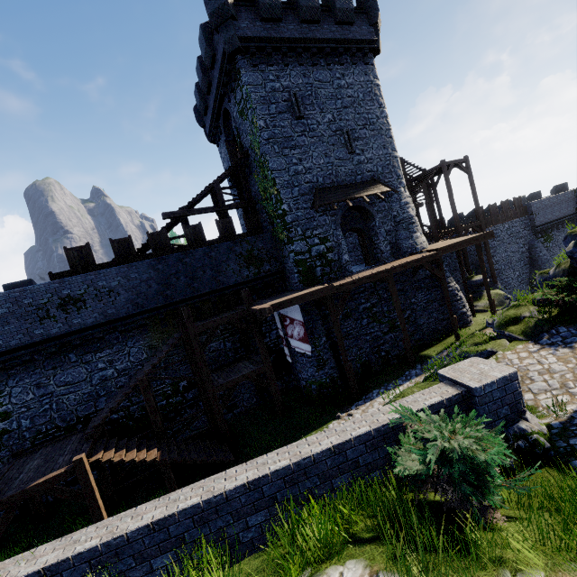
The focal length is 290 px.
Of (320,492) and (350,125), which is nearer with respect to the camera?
(320,492)

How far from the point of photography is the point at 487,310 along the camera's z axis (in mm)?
23250

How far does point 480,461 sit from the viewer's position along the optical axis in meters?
3.30

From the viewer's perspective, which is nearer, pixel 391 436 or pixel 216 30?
pixel 391 436

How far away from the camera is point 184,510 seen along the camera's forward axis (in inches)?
175

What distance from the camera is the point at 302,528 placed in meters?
3.45

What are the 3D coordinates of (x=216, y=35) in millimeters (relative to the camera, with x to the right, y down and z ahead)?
(-4165, -14696, 16766)

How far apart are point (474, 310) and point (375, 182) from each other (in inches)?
476

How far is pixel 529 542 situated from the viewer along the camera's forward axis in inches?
105

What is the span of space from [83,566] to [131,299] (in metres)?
12.7

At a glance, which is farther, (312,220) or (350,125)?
(350,125)

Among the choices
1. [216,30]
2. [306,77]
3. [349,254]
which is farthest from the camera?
[349,254]

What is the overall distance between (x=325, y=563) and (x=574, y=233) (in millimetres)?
17850

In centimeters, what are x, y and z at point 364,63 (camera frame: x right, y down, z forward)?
(510, -1506, 1931)

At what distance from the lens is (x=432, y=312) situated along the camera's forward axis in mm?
19438

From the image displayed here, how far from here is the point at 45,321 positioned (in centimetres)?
1361

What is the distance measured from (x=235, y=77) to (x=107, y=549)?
20809 mm

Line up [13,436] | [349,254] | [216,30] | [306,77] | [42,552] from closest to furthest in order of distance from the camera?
[42,552], [13,436], [216,30], [306,77], [349,254]

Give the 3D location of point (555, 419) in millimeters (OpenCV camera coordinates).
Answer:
(6124, 3005, 6609)

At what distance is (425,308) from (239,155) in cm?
1589

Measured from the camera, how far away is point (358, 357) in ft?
56.4

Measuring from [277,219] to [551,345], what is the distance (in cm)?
1392

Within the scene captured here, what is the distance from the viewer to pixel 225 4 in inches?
600
